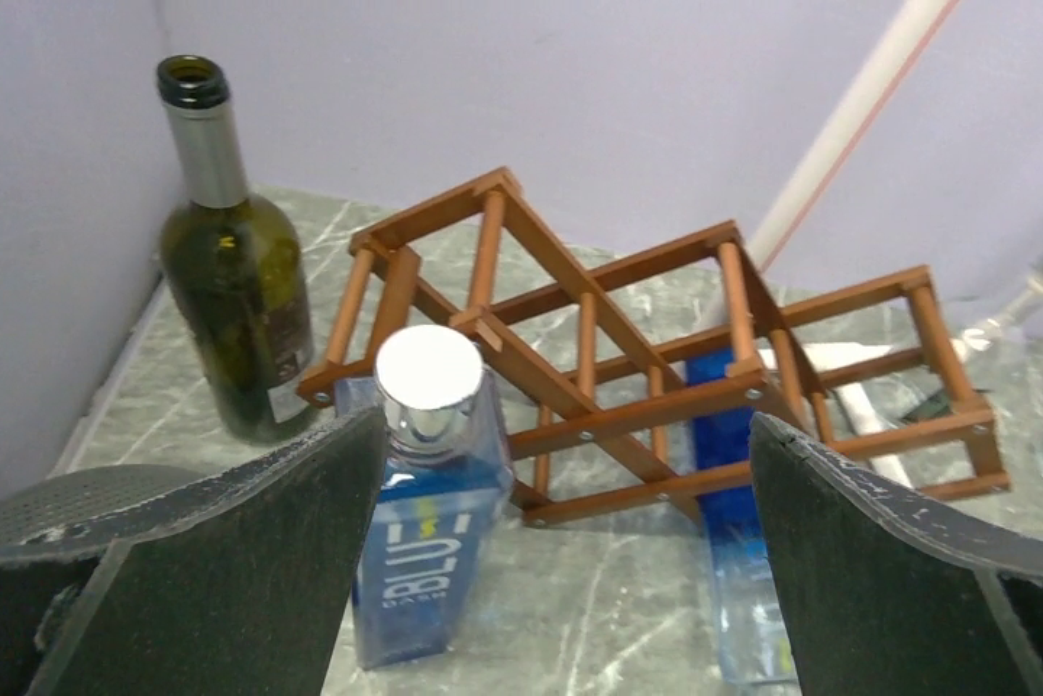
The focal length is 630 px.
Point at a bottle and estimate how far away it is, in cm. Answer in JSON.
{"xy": [229, 242], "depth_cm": 33.8}
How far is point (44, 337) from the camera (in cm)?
42.7
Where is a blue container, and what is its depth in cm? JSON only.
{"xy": [754, 644], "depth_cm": 41.1}
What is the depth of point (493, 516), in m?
0.242
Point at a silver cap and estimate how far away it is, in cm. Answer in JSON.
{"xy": [429, 361], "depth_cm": 20.0}
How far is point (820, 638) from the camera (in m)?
0.103
